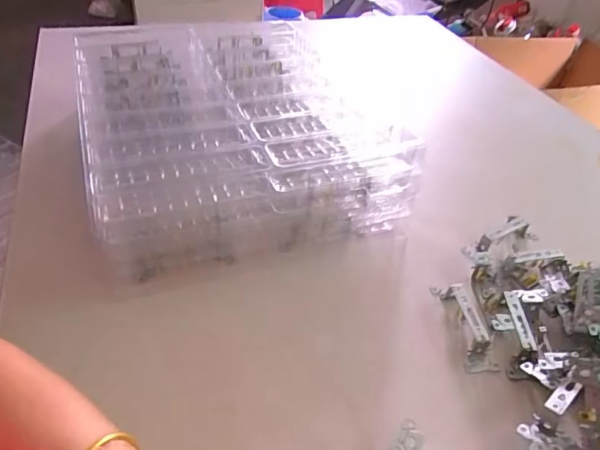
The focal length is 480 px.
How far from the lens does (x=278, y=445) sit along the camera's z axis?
1.238 feet

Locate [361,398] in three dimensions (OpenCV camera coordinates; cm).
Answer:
(5.4, 15.1, 41.7)

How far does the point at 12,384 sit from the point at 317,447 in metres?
0.223

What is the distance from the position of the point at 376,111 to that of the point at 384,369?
3.657ft

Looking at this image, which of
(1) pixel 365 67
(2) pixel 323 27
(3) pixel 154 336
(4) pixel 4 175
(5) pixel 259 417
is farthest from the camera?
(1) pixel 365 67

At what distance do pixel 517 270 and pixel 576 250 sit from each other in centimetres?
12.2

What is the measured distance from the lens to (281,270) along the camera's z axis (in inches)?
20.29

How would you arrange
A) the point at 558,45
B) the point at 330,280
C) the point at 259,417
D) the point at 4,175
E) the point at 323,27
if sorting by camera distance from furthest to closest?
1. the point at 558,45
2. the point at 323,27
3. the point at 4,175
4. the point at 330,280
5. the point at 259,417

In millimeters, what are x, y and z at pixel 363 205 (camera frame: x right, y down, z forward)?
(74, -23, 557)

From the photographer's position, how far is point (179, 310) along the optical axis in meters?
0.471

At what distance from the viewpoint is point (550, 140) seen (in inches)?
32.03

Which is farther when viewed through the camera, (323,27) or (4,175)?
(323,27)

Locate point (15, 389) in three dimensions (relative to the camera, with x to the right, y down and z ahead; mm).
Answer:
(-181, 105, 305)

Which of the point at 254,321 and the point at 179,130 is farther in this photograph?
the point at 179,130

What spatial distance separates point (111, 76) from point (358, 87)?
92.2cm

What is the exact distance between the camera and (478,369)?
44.8 centimetres

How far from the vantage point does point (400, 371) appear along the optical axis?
440mm

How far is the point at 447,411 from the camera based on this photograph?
415mm

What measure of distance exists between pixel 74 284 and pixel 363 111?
1.118 metres

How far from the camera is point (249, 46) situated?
2.498 ft

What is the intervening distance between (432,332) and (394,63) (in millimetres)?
1044

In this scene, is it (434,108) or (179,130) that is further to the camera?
(434,108)

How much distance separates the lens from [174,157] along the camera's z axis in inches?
19.91
